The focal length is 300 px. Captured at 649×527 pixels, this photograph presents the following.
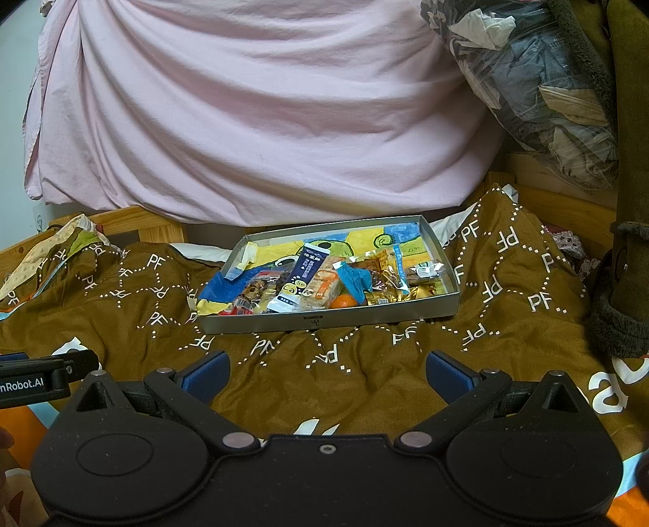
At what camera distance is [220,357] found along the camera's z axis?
11.7 cm

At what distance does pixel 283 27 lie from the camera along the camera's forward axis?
1.541 feet

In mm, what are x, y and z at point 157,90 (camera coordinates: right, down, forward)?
(-361, -401, 472)

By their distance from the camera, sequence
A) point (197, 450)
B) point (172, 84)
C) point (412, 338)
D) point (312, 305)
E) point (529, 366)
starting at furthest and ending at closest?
point (172, 84) > point (312, 305) > point (412, 338) > point (529, 366) > point (197, 450)

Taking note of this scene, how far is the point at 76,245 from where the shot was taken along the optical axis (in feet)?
1.426

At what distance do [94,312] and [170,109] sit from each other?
413mm

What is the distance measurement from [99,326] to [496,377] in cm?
47.2

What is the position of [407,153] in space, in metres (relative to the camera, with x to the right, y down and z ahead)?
(0.157, -0.249, 0.550)

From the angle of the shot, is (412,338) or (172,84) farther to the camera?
(172,84)

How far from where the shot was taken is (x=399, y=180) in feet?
1.812

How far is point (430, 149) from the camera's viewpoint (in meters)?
0.544

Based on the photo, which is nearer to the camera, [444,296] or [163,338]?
[444,296]

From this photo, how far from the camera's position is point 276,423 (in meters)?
0.261

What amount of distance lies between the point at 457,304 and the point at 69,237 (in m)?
0.692

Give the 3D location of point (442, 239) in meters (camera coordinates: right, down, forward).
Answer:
(0.205, -0.073, 0.515)

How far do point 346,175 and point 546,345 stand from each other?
0.445 meters

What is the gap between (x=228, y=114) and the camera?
20.47 inches

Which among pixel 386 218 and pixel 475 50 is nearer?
pixel 475 50

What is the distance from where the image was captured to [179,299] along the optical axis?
467mm

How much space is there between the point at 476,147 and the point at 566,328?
1.452ft

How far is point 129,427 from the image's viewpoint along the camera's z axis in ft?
0.167

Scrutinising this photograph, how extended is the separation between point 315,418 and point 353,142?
50.1cm

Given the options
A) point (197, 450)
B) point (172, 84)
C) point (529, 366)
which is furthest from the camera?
point (172, 84)
